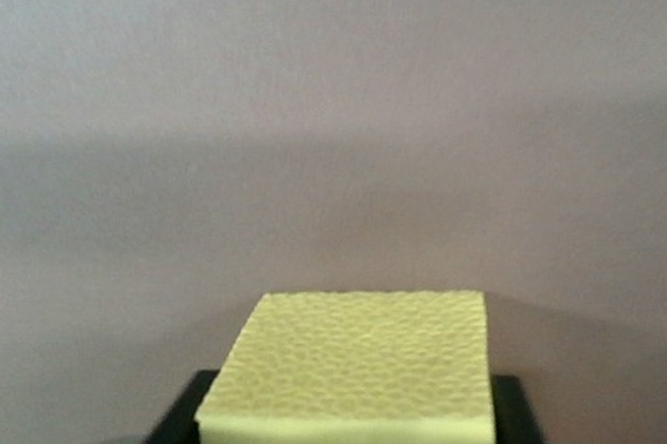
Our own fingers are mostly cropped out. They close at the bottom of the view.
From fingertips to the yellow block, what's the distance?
~1.6 inches
